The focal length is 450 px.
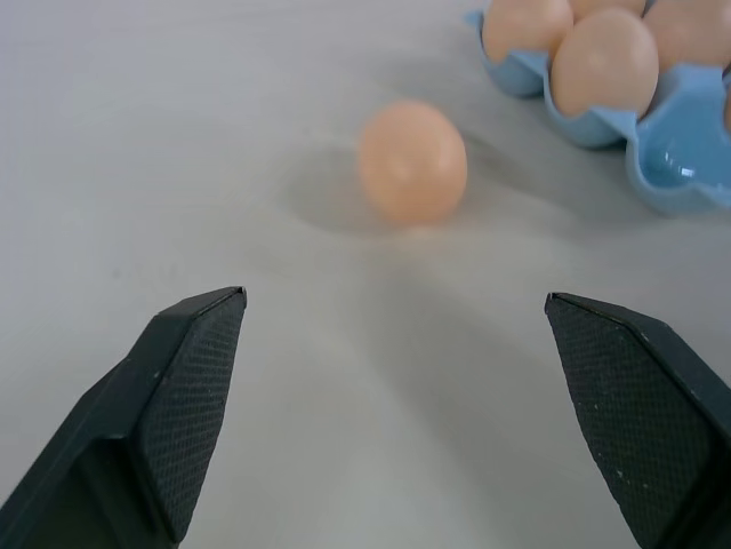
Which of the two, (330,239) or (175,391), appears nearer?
(175,391)

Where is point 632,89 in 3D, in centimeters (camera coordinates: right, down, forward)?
(10.3, -7.2, 17.0)

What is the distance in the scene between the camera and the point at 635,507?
70mm

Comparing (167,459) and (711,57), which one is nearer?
(167,459)

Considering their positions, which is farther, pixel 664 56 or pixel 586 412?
pixel 664 56

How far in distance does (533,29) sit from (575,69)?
1.25 inches

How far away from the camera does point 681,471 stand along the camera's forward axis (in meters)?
0.06

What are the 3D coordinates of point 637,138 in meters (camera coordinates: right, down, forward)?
(0.108, -0.054, 0.174)

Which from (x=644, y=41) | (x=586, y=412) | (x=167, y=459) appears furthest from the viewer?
(x=644, y=41)

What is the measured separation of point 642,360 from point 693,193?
0.427 ft

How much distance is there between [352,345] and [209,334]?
0.07 m

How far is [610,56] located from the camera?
171 millimetres

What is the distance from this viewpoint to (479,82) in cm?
24.3

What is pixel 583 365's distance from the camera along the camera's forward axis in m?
0.09

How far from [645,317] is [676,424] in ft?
0.07

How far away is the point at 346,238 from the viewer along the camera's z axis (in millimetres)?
181

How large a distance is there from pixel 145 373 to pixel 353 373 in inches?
3.25

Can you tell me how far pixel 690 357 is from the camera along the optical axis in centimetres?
6.7

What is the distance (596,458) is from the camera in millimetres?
82

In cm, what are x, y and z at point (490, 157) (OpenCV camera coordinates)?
(5.9, -5.6, 21.0)

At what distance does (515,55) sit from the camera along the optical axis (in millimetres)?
203

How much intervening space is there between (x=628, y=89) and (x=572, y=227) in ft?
0.18

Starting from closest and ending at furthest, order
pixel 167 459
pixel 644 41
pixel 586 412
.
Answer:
pixel 167 459 < pixel 586 412 < pixel 644 41
